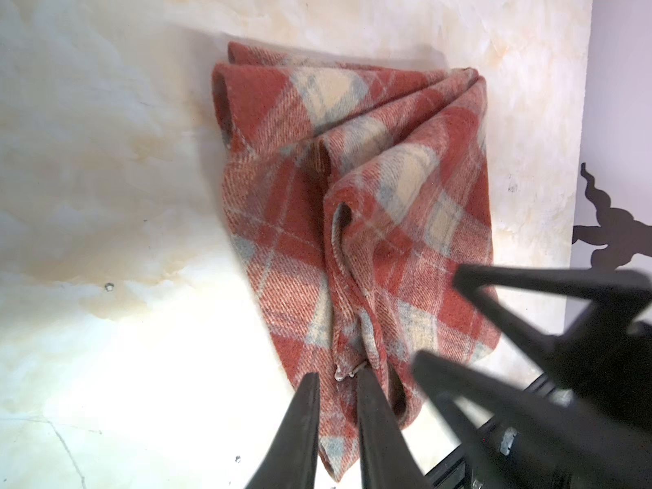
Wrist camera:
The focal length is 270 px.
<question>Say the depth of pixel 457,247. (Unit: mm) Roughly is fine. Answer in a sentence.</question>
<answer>The estimated depth of pixel 457,247 from the camera is 236 mm.</answer>
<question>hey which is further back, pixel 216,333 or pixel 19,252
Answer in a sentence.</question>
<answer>Looking at pixel 216,333 and pixel 19,252, the one further back is pixel 216,333.</answer>
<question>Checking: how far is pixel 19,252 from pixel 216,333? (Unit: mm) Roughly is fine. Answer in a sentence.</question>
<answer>The estimated distance from pixel 216,333 to pixel 19,252 is 88 mm.</answer>
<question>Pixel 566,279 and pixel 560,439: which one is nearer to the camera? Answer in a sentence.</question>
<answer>Between pixel 566,279 and pixel 560,439, the one closer to the camera is pixel 560,439.</answer>
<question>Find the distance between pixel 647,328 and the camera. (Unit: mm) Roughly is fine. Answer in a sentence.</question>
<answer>Measured from the camera, pixel 647,328 is 121 mm away.</answer>
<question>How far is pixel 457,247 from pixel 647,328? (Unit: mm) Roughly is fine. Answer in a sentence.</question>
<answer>Going straight from pixel 457,247 to pixel 647,328 covers 124 mm.</answer>
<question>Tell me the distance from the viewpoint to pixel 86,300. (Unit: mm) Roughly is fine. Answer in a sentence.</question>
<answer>The range from the camera to pixel 86,300 is 126 mm.</answer>
